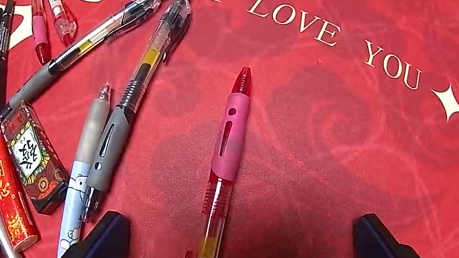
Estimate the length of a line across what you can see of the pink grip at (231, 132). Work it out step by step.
Actual size ≈ 3.9 cm
Opposite edges: (222, 178), (240, 93)
Apparent size = √((240 - 222)² + (178 - 93)²) = 87 px
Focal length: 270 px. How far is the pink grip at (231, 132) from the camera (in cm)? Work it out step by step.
Depth = focal length · actual size / apparent size = 270 · 3.9 / 87 = 12.1 cm
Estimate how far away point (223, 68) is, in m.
0.138
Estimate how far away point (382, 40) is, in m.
0.148
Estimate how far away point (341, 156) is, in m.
0.123
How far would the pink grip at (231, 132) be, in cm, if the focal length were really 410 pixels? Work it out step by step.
Depth = focal length · actual size / apparent size = 410 · 3.9 / 87 = 18.4 cm
